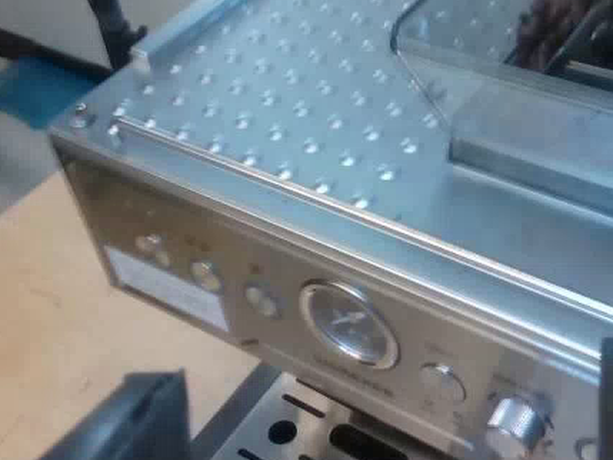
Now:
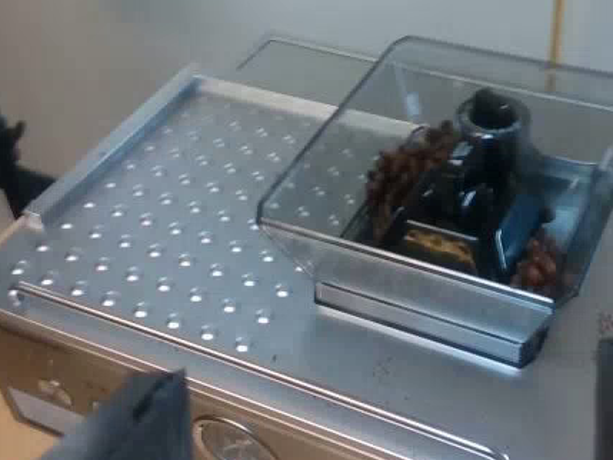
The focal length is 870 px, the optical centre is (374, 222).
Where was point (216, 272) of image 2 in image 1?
[335, 123]
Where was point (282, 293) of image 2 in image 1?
[410, 149]
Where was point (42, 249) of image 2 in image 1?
[147, 91]
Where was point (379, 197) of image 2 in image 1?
[531, 47]
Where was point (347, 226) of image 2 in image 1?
hidden
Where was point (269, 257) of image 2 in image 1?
[397, 110]
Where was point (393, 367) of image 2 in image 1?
[540, 235]
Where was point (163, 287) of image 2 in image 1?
[275, 137]
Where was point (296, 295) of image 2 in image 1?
[427, 152]
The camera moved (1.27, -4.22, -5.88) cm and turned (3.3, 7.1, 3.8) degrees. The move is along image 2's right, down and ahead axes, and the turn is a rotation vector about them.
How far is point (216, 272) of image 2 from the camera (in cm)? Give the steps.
Same point in image 1: (335, 123)
Lens distortion: small
With the camera's turn undone = (335, 123) rotated by (-3.3, -7.1, -3.8) degrees = (221, 179)
Parallax in y = 179 - 272 = -93 px
Pixels from centre = 179 - 222 = -43 px
Depth = (focal length * move down - pixels from centre * move ahead) / parallax = (870 * (-4.22) - (-43) * (-5.88)) / (-93) = (-3671.4 - 252.84) / (-93) = -3924.24 / (-93) = 42.2 cm
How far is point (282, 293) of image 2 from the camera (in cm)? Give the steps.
Same point in image 1: (410, 149)
Lens distortion: small
With the camera's turn undone = (410, 149) rotated by (-3.3, -7.1, -3.8) degrees = (299, 201)
Parallax in y = 201 - 293 = -92 px
Pixels from centre = 201 - 222 = -21 px
Depth = (focal length * move down - pixels from centre * move ahead) / parallax = (870 * (-4.22) - (-21) * (-5.88)) / (-92) = (-3671.4 - 123.48) / (-92) = -3794.88 / (-92) = 41.2 cm
